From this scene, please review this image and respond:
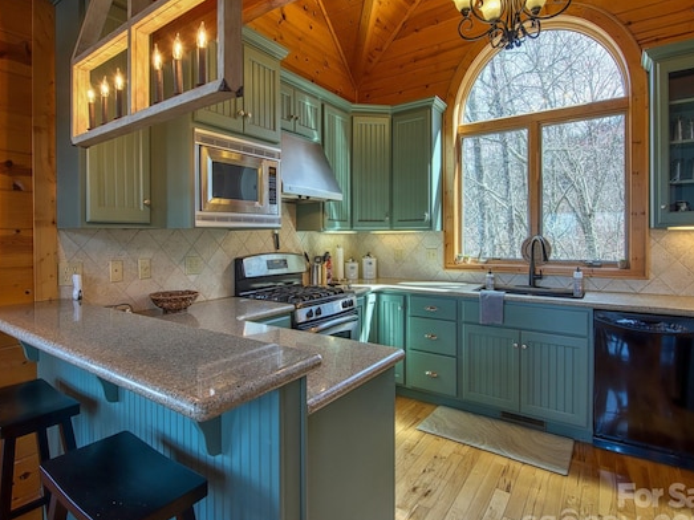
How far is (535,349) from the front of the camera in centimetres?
281

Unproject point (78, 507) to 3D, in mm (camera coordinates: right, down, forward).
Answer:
(-630, 578, 891)

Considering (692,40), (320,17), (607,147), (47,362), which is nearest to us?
(47,362)

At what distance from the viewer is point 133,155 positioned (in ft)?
6.35

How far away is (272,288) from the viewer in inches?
120

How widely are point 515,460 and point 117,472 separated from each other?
7.66 ft

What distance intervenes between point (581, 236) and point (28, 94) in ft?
12.6

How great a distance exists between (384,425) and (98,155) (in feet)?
5.78

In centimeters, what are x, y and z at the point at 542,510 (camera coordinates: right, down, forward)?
(100, 129, 207)

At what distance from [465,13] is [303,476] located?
2.44 metres

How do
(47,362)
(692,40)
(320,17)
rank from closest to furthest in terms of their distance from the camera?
(47,362) → (692,40) → (320,17)

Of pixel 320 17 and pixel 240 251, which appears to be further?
pixel 320 17

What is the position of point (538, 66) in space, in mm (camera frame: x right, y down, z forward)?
(1683, -1715, 3364)

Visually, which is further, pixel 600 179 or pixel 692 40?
pixel 600 179

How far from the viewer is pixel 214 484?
3.55ft

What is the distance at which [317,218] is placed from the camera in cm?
335

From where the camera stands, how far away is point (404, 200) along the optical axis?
3630 mm

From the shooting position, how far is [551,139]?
3.32 m

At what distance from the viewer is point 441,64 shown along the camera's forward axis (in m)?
3.69

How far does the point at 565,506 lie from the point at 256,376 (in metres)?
2.13

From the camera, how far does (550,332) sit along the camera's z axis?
9.02 feet

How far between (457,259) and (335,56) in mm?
2480
